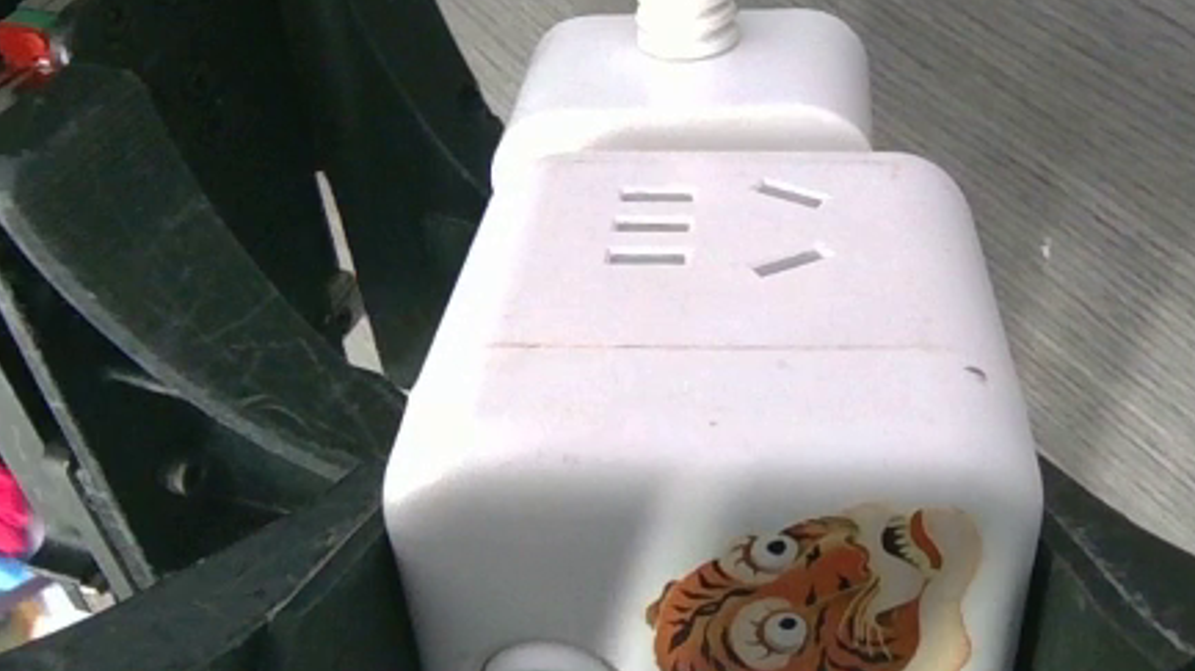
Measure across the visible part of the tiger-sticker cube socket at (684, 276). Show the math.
Real span ≈ 5.7 cm
Endpoints: (431, 339), (967, 207)
Apparent span = sqrt((967 - 431)^2 + (339 - 207)^2) = 552 px
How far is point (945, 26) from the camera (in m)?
0.23
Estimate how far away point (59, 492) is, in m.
0.17
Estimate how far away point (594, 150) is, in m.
0.14
